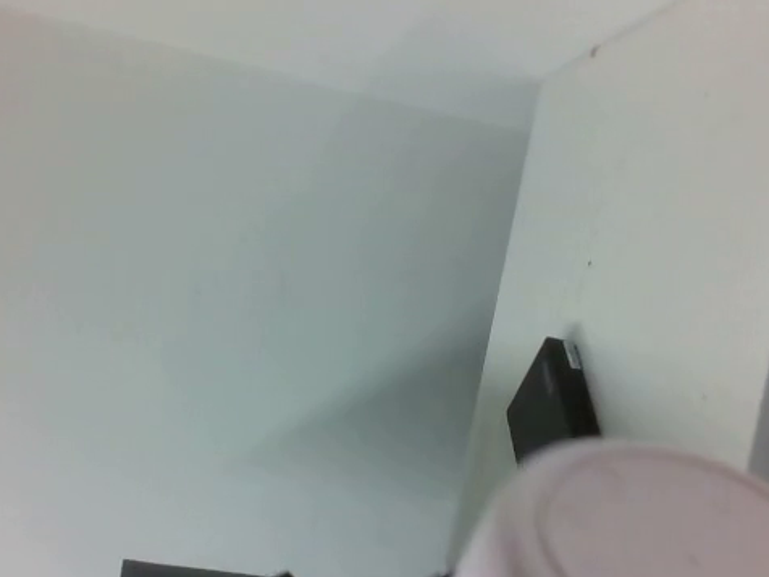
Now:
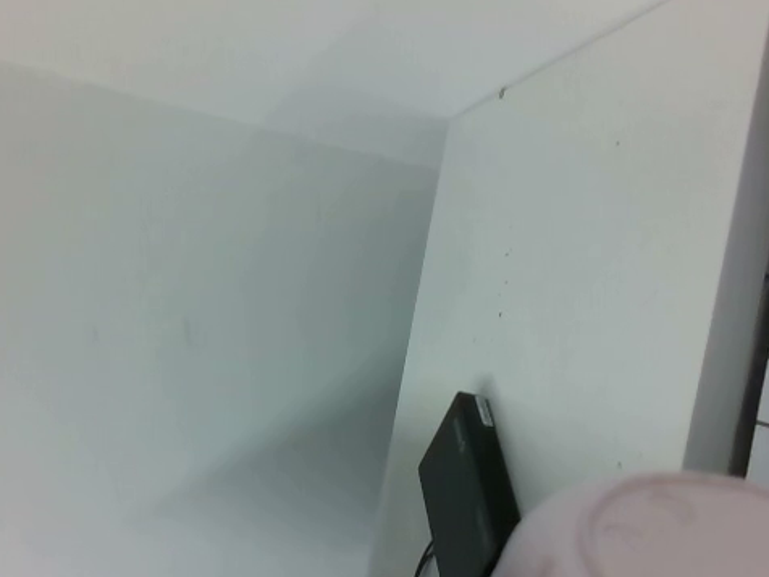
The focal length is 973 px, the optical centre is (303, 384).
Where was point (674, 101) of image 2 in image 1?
[761, 54]
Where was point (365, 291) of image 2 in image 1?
[456, 248]
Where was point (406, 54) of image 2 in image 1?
[503, 16]
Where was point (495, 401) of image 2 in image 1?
[583, 346]
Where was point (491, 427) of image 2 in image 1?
[579, 369]
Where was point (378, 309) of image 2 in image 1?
[468, 265]
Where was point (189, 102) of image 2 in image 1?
[294, 67]
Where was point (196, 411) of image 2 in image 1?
[294, 359]
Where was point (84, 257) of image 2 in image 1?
[194, 214]
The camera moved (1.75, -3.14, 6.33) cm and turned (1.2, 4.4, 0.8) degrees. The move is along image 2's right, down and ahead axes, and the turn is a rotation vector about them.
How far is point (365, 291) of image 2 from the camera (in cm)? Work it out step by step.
Match in image 1: (456, 248)
Lens distortion: small
With the camera's turn undone = (456, 248) rotated by (-1.2, -4.4, -0.8) degrees = (378, 268)
Shift in y = 268 − 291 = -23 px
Pixels from centre = 268 − 384 = -116 px
Depth = (focal length × move down − pixels from centre × move ahead) / shift = (973 × (-3.14) − (-116) × 6.33) / (-23) = (-3055.22 − (-734.28)) / (-23) = -2320.94 / (-23) = 100.9 cm
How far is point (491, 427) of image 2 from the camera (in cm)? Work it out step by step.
Match in image 1: (579, 369)
Lens distortion: small
With the camera's turn undone = (579, 369) rotated by (-1.2, -4.4, -0.8) degrees = (500, 386)
Shift in y = 386 − 427 = -41 px
Pixels from centre = 386 − 384 = 2 px
Depth = (focal length × move down − pixels from centre × move ahead) / shift = (973 × (-3.14) − 2 × 6.33) / (-41) = (-3055.22 − 12.66) / (-41) = -3067.88 / (-41) = 74.8 cm
